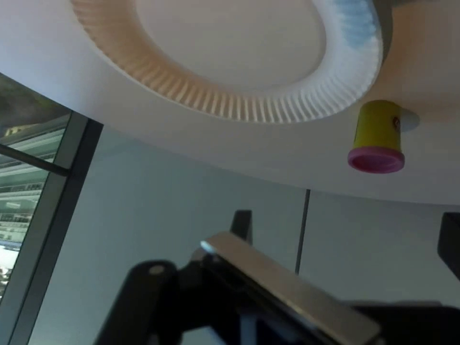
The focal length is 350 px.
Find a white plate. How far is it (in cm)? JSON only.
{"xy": [267, 61], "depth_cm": 29.1}
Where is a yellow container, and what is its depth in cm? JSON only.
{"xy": [376, 157], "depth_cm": 30.5}
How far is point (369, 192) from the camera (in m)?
0.599
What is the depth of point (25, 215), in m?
1.510
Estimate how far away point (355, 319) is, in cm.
7.7
